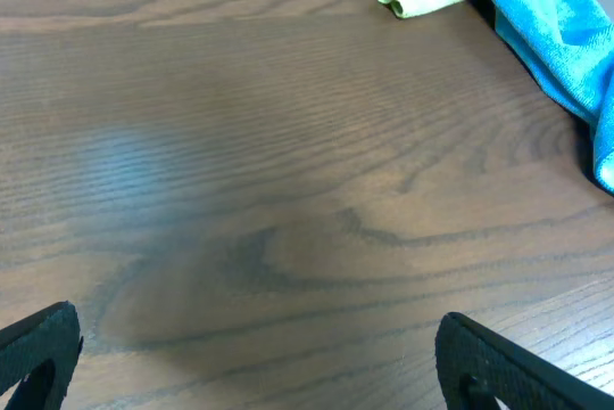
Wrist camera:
1. How far above or below the gripper's pointing line does the blue cloth at column 561, row 34 sit in the in-hand camera?
You need 7.3 cm up.
2. How deep is the blue cloth at column 561, row 34 relative to the fingertips, in the gripper's pointing direction?
29.3 cm from the fingertips.
3. Looking at the image, how far left or right of the fingertips is the blue cloth at column 561, row 34?
From here, 27.3 cm to the right.
